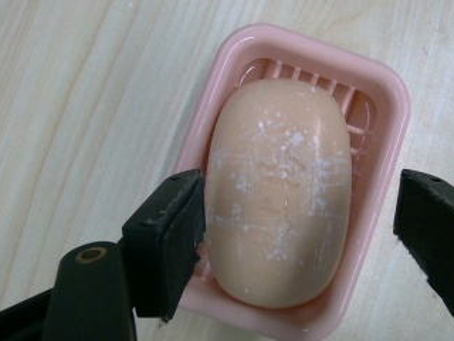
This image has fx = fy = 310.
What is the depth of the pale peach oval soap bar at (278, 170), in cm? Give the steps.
Physical size ≈ 9.0 cm
Endpoints: (278, 80), (278, 307)
Apparent size = 307 - 80 = 227 px
Depth = focal length * physical size / apparent size = 310 * 9.0 / 227 = 12.3 cm
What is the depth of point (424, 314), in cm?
15.7
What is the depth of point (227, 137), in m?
0.118
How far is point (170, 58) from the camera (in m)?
0.160
